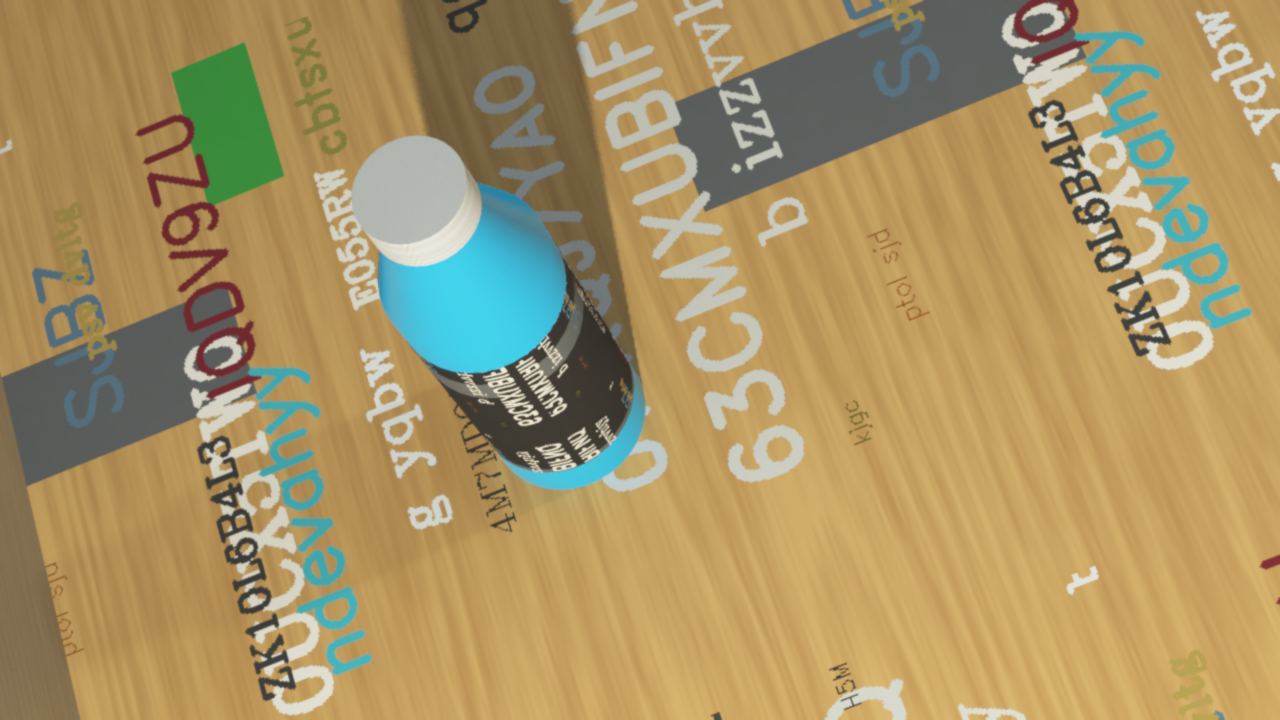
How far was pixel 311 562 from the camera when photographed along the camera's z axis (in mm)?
807

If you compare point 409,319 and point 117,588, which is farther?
point 117,588

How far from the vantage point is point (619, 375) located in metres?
0.77

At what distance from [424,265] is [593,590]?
0.15 metres

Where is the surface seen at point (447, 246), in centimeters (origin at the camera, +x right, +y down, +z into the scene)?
(-4.8, -2.8, 66.9)

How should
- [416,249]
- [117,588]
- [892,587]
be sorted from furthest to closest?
[117,588] → [892,587] → [416,249]

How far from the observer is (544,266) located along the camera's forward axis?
702 mm

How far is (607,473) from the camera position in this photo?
0.79 m

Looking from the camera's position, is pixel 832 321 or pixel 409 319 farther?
pixel 832 321

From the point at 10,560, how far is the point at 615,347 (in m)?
0.19

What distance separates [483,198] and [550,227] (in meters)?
0.15

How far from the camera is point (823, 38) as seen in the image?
835 mm

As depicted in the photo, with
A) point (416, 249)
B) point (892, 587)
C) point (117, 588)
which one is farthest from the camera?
point (117, 588)

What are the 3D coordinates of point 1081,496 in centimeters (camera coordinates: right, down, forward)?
(12.4, 3.8, 75.9)

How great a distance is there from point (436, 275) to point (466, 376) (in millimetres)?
45

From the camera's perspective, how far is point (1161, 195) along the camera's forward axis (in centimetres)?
78.8

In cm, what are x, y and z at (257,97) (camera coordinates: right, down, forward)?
(-12.4, -8.5, 87.6)

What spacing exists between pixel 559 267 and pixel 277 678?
0.17 metres

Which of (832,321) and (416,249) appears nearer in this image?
(416,249)

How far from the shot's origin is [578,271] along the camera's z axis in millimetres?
824

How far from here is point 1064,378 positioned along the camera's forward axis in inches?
30.44

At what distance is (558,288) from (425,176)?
0.197 ft

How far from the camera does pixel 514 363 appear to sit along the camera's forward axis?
2.342 feet
